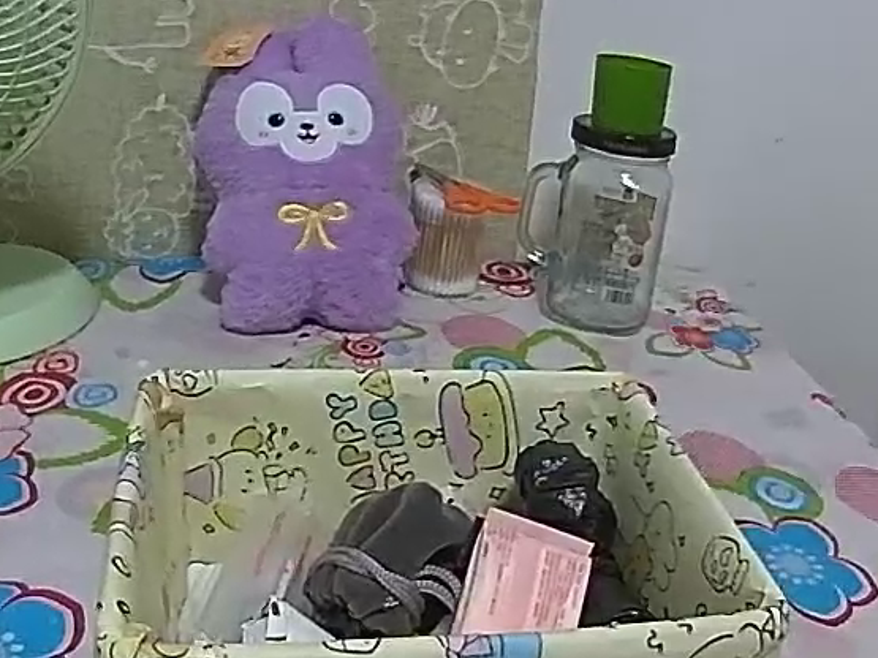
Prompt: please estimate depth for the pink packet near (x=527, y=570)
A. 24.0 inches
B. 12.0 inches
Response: B. 12.0 inches

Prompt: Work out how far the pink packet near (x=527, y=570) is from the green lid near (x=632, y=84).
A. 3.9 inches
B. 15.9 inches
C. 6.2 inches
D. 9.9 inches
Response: B. 15.9 inches

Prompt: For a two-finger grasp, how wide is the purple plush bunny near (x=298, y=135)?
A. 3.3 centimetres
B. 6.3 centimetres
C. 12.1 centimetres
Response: C. 12.1 centimetres

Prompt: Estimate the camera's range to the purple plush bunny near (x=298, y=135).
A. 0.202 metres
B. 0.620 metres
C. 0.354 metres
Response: B. 0.620 metres

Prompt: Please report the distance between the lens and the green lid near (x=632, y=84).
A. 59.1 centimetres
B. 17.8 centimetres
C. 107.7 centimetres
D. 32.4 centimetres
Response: A. 59.1 centimetres

